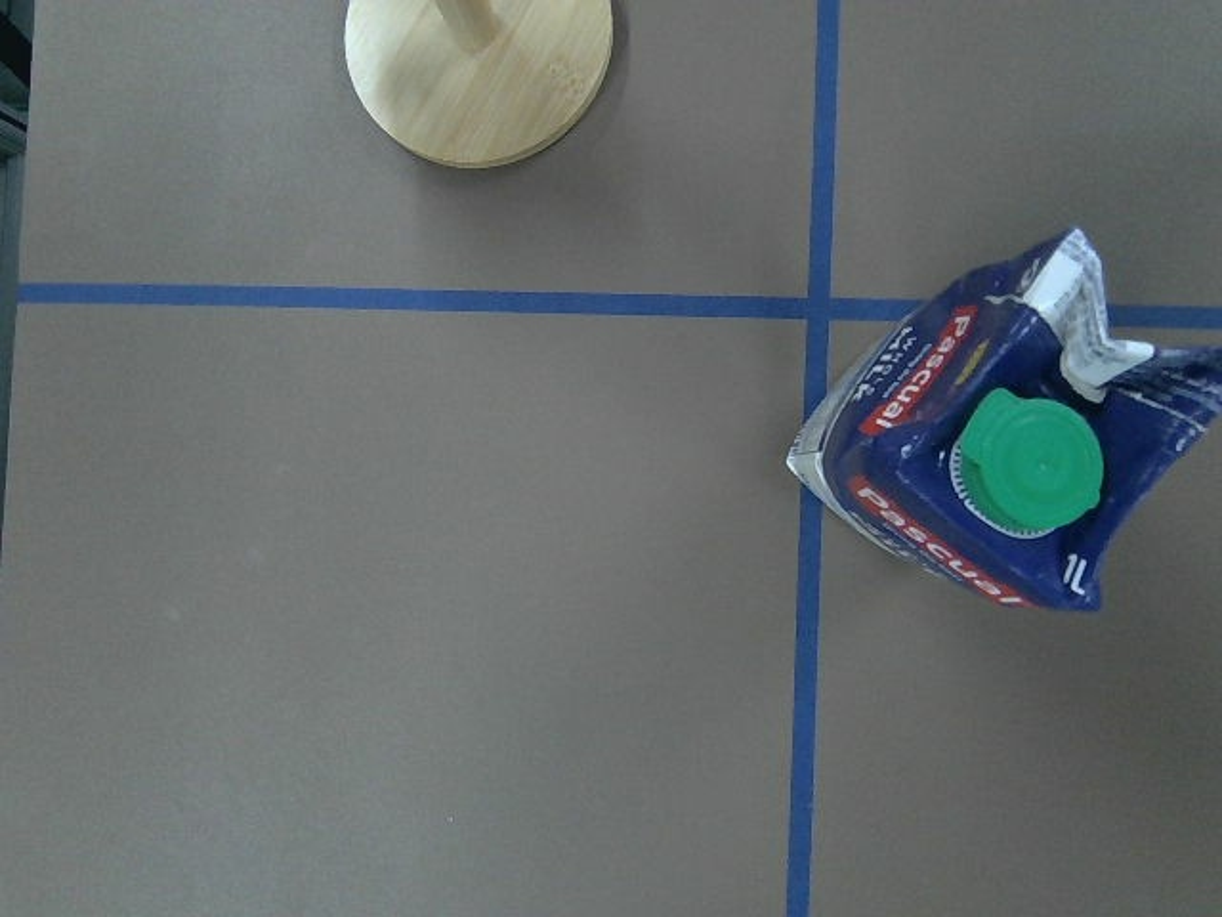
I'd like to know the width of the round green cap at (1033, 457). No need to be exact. About 3 centimetres.
